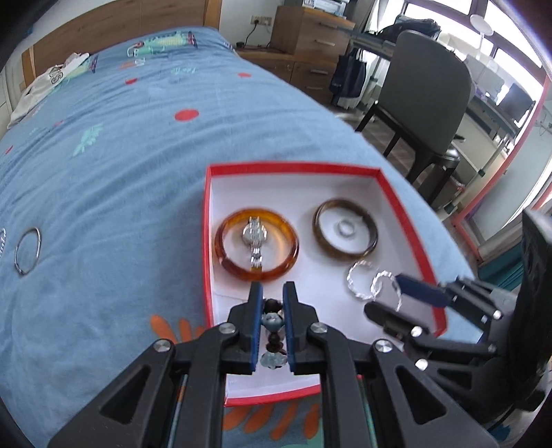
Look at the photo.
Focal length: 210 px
The spot at (189, 234) is how far from the camera? A rough figure will do.
The spot at (189, 234) appears at a camera distance of 191 mm.

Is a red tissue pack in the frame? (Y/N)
N

